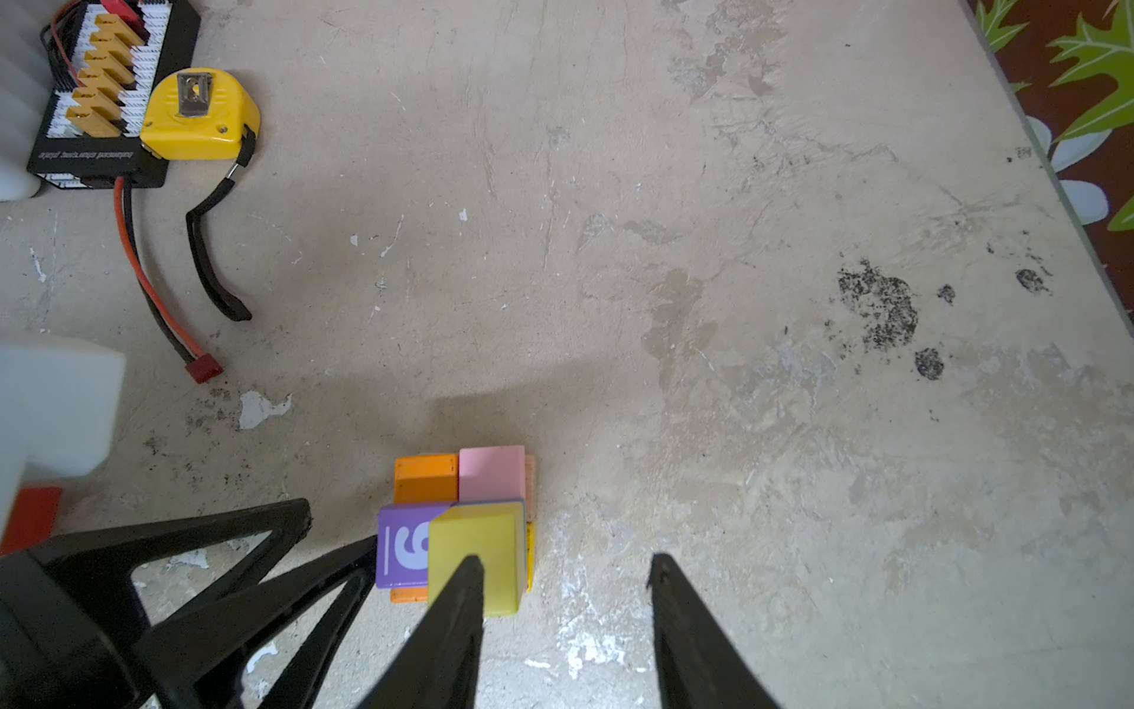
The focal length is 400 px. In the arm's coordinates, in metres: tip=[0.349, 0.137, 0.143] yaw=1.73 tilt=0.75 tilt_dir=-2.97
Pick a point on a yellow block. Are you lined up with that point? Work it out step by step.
Yellow block: pixel (482, 530)
Going straight down, the gripper lands at: (563, 519)
Offset right in the image ≈ -0.027 m
Offset up in the image ≈ 0.005 m (measured parallel to the ground, though from here the point appears below the landing spot)
Image right, in the arm's axes = (cos(yaw), sin(yaw)) = (cos(1.73), sin(1.73)) = (-0.159, 0.987)
Image up, in the arm's axes = (-sin(yaw), cos(yaw)) = (-0.987, -0.159)
Move = offset right * image right + offset up * image up = -0.027 * (-0.159, 0.987) + 0.005 * (-0.987, -0.159) = (-0.001, -0.027) m
Goal = tip + move = (0.349, 0.137) + (-0.001, -0.027) = (0.348, 0.110) m
Distance to move = sqrt((-0.001)^2 + (-0.027)^2) = 0.027 m
Lined up (within 0.02 m)? 0.027 >= 0.02, so no
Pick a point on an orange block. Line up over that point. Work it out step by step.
Orange block: pixel (423, 474)
Going straight down, the gripper lands at: (563, 519)
Offset right in the image ≈ -0.064 m
Offset up in the image ≈ 0.023 m
Image right, in the arm's axes = (cos(yaw), sin(yaw)) = (cos(1.73), sin(1.73)) = (-0.159, 0.987)
Image up, in the arm's axes = (-sin(yaw), cos(yaw)) = (-0.987, -0.159)
Move = offset right * image right + offset up * image up = -0.064 * (-0.159, 0.987) + 0.023 * (-0.987, -0.159) = (-0.013, -0.067) m
Goal = tip + move = (0.349, 0.137) + (-0.013, -0.067) = (0.336, 0.070) m
Distance to move = sqrt((-0.013)^2 + (-0.067)^2) = 0.068 m
Lined up before moving (within 0.02 m)? 0.068 >= 0.02, so no
